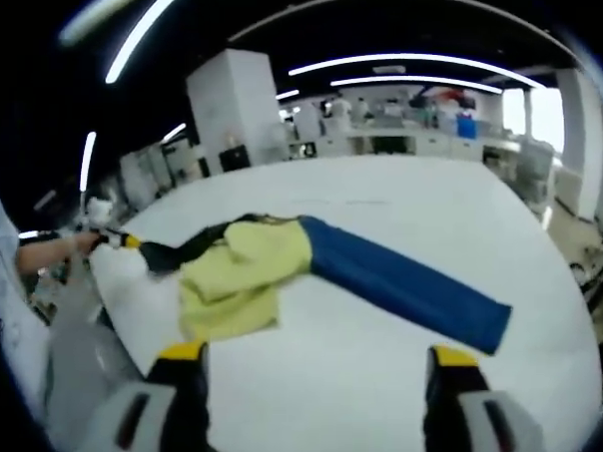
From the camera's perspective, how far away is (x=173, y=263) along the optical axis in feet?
1.438

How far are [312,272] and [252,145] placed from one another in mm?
2910

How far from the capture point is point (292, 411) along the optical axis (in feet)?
0.481

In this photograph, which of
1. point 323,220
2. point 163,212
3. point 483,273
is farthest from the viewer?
point 163,212

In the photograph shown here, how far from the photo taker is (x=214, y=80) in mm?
2452

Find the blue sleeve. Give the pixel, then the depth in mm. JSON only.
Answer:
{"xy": [404, 280], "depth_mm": 266}

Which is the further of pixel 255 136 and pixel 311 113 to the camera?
pixel 255 136

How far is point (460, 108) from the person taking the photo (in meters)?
3.547

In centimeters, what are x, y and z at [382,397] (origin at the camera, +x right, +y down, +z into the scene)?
(7.6, 16.1, 13.7)

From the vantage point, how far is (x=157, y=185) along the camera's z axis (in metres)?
4.752

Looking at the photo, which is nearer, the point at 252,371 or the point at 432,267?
the point at 252,371

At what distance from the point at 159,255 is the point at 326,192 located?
513 millimetres

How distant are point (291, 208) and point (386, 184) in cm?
30.8

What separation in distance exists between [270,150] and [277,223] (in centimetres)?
289.0

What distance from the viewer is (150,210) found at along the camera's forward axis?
1288 millimetres

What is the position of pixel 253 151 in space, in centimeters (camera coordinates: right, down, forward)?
(-70.9, -110.1, 286.7)

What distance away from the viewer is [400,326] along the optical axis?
0.647 ft

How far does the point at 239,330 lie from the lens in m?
0.253
